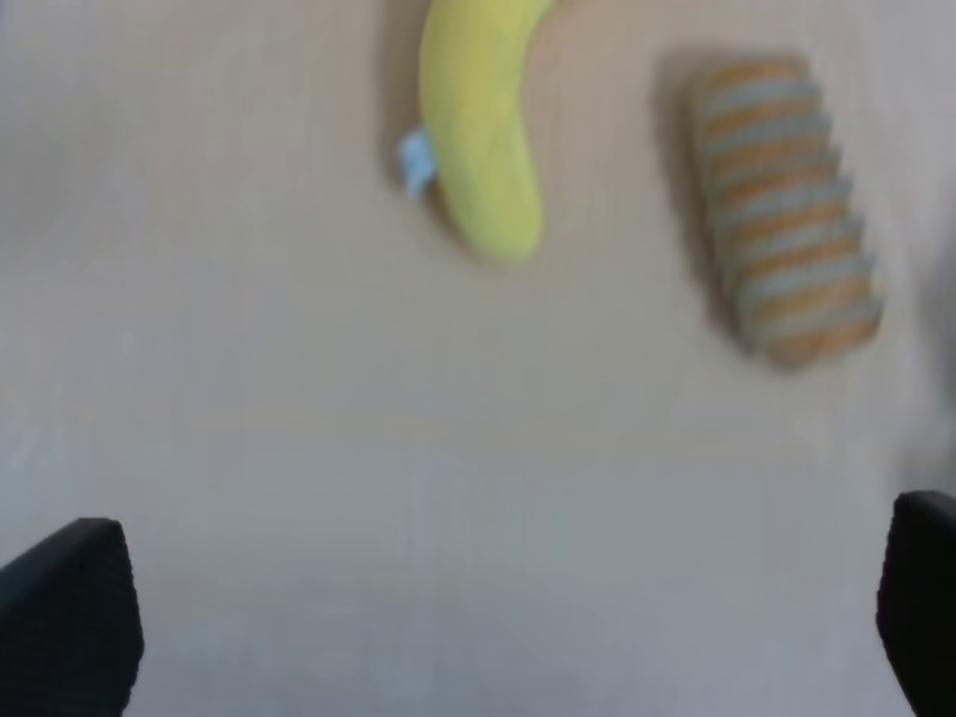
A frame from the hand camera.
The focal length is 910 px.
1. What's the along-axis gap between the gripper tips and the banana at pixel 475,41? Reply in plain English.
That'd be 11.7 inches.
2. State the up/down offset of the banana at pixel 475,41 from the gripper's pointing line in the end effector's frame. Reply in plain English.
That's 1.7 inches up, gripper frame.
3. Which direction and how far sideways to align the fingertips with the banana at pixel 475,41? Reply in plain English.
Around 0.1 inches to the left.
